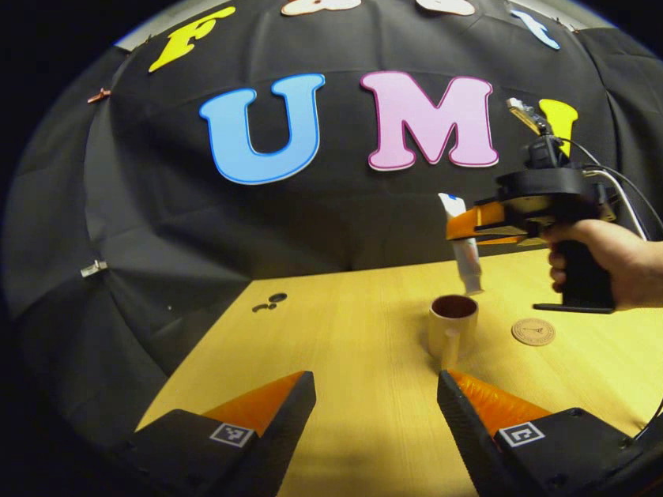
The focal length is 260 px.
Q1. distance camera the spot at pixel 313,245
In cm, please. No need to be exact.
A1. 67 centimetres

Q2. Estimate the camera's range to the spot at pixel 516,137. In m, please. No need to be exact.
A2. 0.50 metres

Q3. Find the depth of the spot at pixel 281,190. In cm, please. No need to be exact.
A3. 60 centimetres

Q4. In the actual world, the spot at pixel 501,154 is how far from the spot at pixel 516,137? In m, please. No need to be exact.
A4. 0.09 metres

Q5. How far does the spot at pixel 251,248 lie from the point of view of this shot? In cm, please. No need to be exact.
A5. 67 centimetres

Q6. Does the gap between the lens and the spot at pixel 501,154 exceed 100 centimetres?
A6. no

